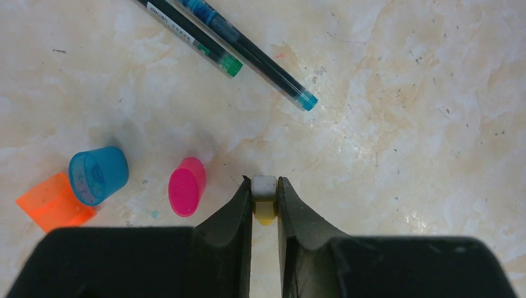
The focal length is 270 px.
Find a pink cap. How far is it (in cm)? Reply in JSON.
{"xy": [187, 183], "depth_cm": 13.5}
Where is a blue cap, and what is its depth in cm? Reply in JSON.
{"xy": [97, 166], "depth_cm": 13.1}
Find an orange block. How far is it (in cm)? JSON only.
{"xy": [49, 204], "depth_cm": 14.2}
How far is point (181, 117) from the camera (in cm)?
15.9
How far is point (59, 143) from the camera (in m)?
0.15
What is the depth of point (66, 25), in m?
0.14
